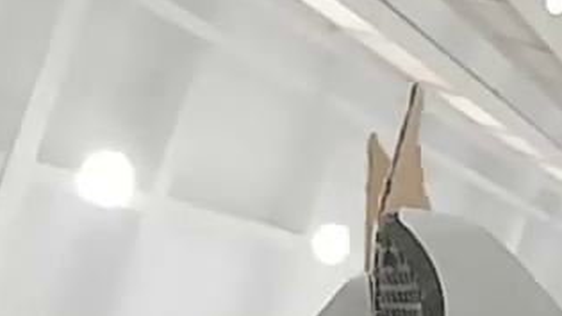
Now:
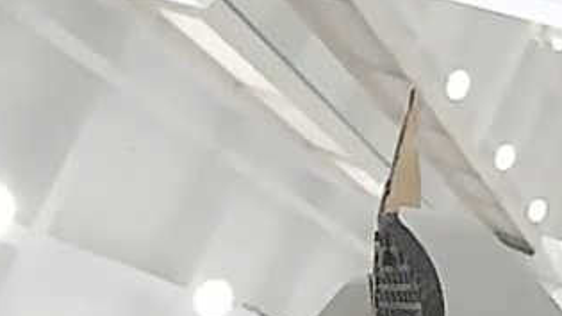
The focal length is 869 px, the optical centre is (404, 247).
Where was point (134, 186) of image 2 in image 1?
[249, 139]
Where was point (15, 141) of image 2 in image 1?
[127, 109]
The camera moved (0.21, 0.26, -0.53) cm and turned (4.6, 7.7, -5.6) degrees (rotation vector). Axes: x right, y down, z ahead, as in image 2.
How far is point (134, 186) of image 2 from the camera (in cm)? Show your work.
Same point in image 1: (249, 139)
Lens distortion: small
With the camera's turn undone = (249, 139) rotated by (-4.6, -7.7, 5.6) degrees = (135, 186)
Parallax in x = 135 - 134 = 1 px, too small to triangulate
Depth ≈ 401.1 cm
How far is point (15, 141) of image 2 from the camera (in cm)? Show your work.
Same point in image 1: (127, 109)
Lens distortion: small
With the camera's turn undone = (127, 109) rotated by (-4.6, -7.7, 5.6) degrees = (8, 141)
Parallax in x = 8 - 15 = -7 px, too small to triangulate
Depth ≈ 348.2 cm
